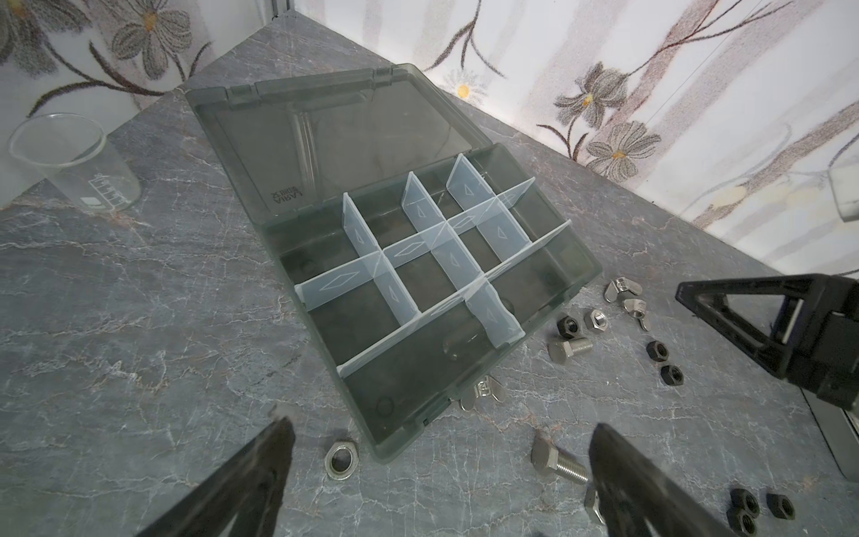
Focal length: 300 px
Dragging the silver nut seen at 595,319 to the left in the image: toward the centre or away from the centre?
toward the centre
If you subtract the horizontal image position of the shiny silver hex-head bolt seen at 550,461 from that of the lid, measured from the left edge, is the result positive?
no
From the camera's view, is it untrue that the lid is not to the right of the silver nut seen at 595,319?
no
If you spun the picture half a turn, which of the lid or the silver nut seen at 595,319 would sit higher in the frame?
the silver nut
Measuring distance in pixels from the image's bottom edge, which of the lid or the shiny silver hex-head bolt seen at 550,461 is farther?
the lid
